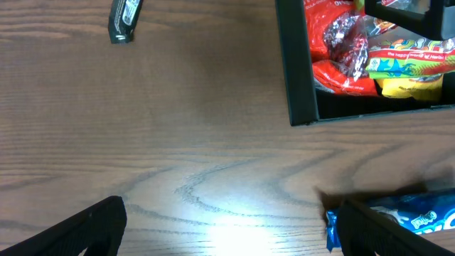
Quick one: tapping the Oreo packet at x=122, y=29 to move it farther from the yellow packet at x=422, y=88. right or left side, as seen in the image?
Right
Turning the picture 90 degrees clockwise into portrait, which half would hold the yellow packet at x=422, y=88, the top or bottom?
Bottom
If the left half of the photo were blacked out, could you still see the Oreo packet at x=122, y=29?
No
